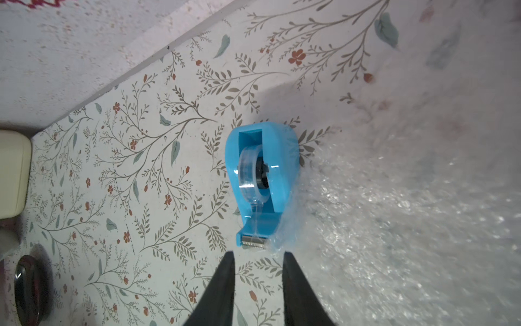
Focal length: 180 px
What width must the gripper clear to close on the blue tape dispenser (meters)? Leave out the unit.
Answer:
0.054
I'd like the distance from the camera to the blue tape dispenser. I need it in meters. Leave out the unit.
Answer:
0.143
